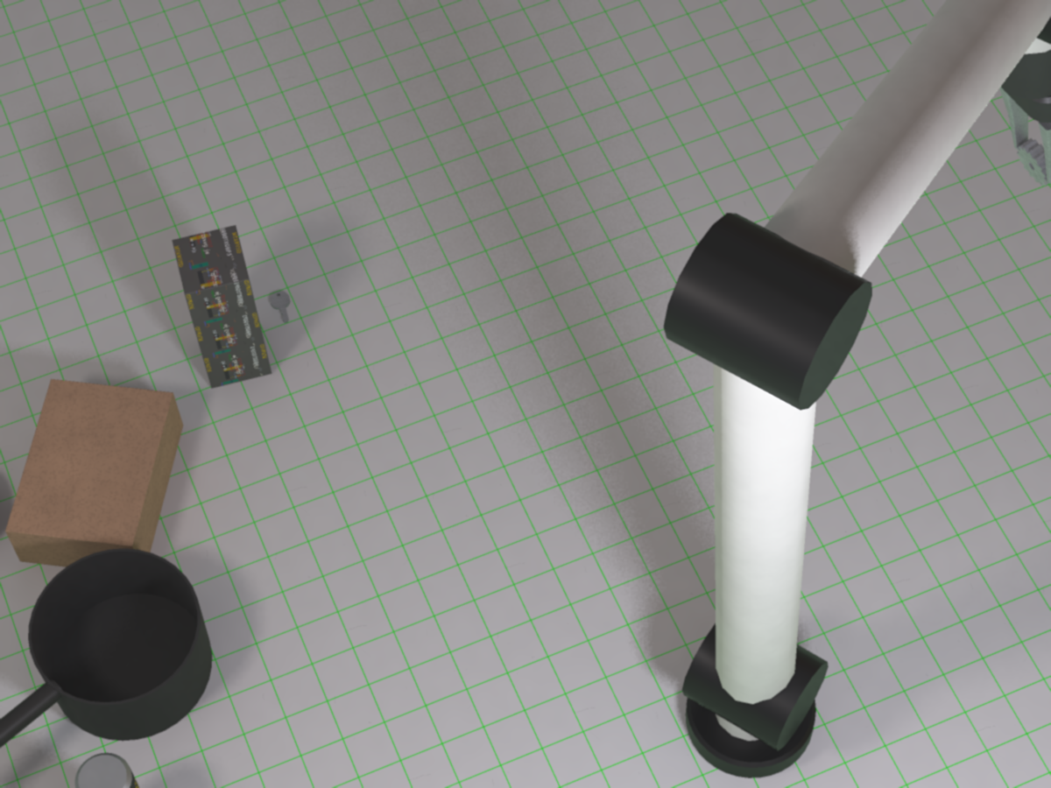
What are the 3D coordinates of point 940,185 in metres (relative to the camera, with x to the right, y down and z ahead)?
(0.475, -0.239, 2.574)

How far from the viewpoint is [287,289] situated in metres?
2.526

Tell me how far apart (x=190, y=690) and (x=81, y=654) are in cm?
13.9

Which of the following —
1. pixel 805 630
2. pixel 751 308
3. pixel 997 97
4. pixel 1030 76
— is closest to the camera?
pixel 751 308

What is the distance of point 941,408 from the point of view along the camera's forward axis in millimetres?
2420

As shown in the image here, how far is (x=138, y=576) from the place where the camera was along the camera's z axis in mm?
2296

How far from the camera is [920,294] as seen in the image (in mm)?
2497

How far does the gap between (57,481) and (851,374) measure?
855 mm

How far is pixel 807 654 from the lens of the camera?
2.132 m

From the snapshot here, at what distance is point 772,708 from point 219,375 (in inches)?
28.74

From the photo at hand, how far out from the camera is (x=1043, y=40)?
182.4 centimetres

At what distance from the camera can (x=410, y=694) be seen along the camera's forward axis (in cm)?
226.5

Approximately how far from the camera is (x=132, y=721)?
7.245ft

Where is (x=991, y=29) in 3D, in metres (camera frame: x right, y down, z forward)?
(0.355, -0.278, 1.712)

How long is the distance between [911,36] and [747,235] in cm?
127.9

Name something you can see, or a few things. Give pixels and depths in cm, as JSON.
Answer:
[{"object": "box", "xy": [222, 306], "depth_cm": 233.6}]

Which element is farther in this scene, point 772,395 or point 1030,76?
point 1030,76

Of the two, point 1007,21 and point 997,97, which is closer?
point 1007,21
